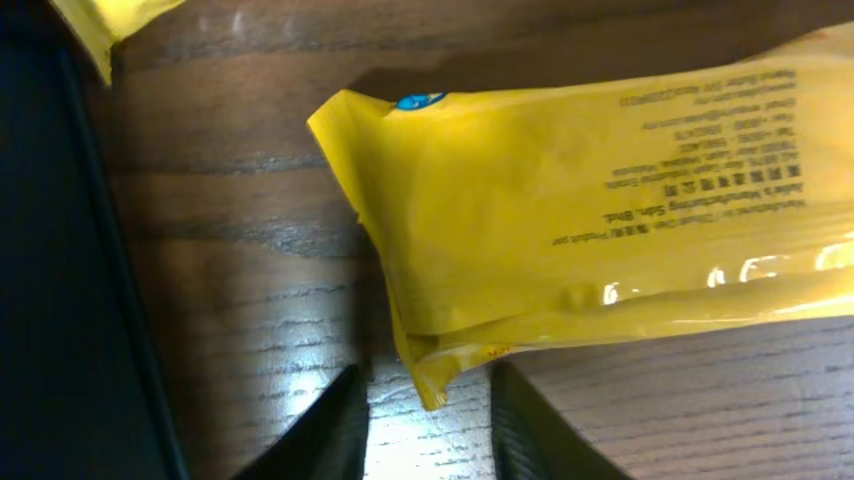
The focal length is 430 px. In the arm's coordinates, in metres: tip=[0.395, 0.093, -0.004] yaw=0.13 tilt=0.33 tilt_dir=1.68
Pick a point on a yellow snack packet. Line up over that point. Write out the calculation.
Yellow snack packet: pixel (609, 212)
Where the gripper would land: (422, 396)
Gap right in the image ≈ 0.034 m
Gap up in the image ≈ 0.041 m
Image right, in the arm's axes = (cos(yaw), sin(yaw)) = (cos(0.13), sin(0.13)) = (0.992, 0.130)
Image up, in the arm's axes = (-sin(yaw), cos(yaw)) = (-0.130, 0.992)
Move = gap right × image right + gap up × image up = 0.034 × (0.992, 0.130) + 0.041 × (-0.130, 0.992) = (0.028, 0.045) m
New position = tip + move = (0.395, 0.093) + (0.028, 0.045) = (0.423, 0.138) m
Distance to move = √(0.028² + 0.045²) = 0.053 m
Lined up already (within 0.02 m)? 0.053 ≥ 0.02, so no
